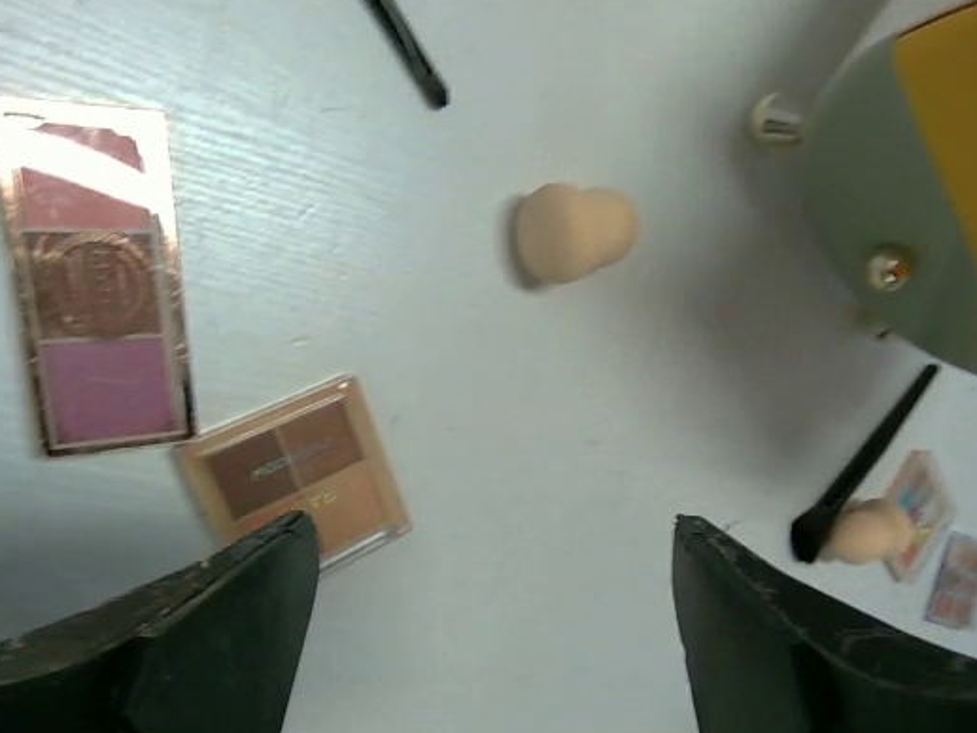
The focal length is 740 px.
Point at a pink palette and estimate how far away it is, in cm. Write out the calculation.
Pixel: (82, 167)
Edge pixels: (73, 105), (115, 448)
Span in the image = √((115 - 73)² + (448 - 105)²) = 346 px
Actual span ≈ 10.5 cm
Depth = focal length · actual span / span in the image = 740 · 10.5 / 346 = 22.5 cm
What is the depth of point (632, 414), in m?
0.366
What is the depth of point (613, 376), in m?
0.356
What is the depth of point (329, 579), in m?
0.294
